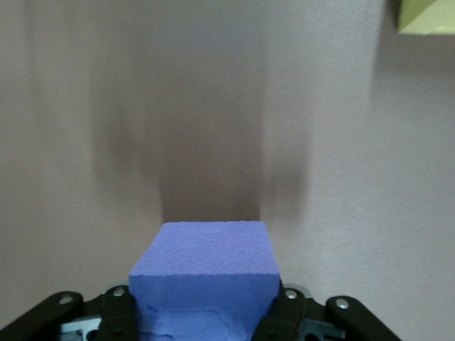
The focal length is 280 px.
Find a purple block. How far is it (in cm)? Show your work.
Location: (204, 283)
Edge pixels: (129, 281), (279, 281)
Size in the image = 279 - 129 = 150 px
Physical size ~ 5.8 cm
Distance = focal length * physical size / size in the image = 280 * 5.8 / 150 = 10.8 cm
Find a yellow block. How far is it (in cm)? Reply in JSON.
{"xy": [422, 17], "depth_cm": 14.0}
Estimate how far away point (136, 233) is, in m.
0.201
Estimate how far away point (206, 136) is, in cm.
18.2
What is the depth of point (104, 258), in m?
0.209
